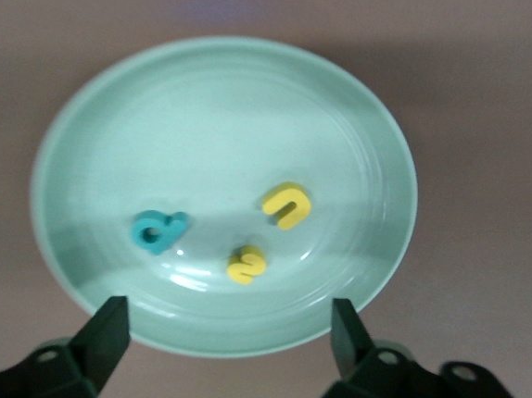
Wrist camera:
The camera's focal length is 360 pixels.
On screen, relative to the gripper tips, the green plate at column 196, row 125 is higher.
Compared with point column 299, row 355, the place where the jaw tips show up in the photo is higher.
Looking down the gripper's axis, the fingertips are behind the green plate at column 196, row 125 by 0.029 metres.
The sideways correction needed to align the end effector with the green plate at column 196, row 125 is 0.020 metres left.
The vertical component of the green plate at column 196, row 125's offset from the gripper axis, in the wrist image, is 0.083 metres up.
